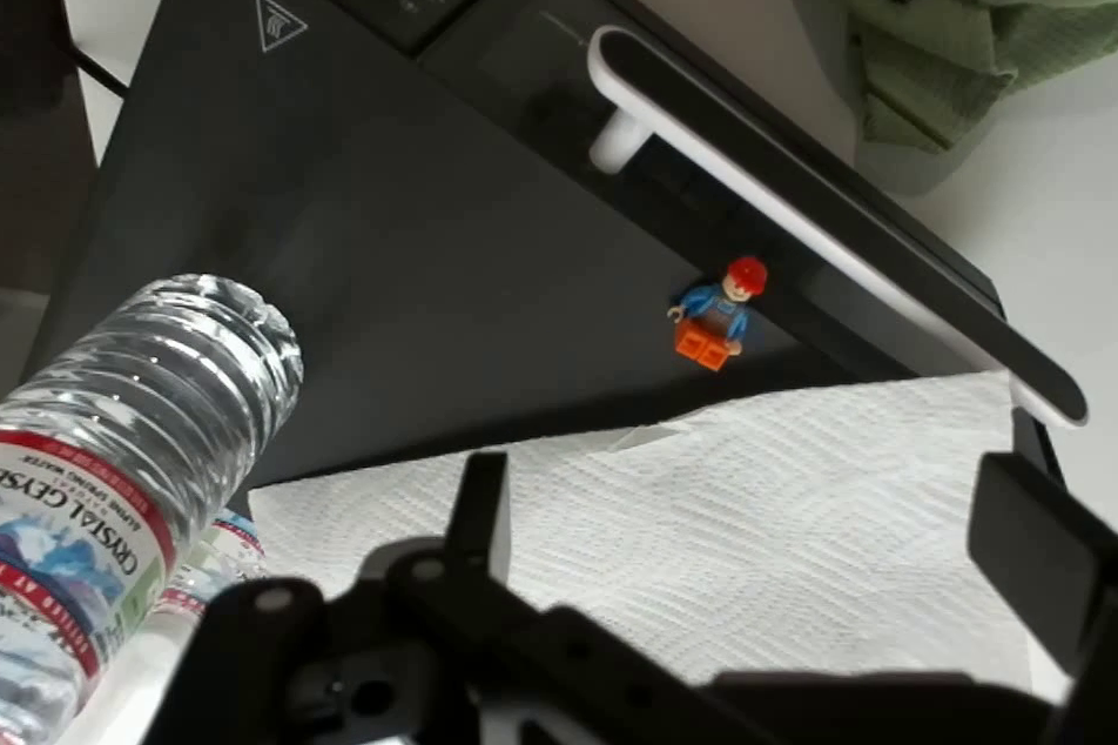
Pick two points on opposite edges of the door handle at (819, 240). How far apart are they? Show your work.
Actual size ≈ 19.1 cm
Opposite edges: (596, 87), (1084, 422)
Size in pixels = √((1084 − 596)² + (422 − 87)²) = 592 px
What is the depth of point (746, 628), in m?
0.35
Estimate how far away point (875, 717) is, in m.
0.09
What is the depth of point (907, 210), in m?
0.46
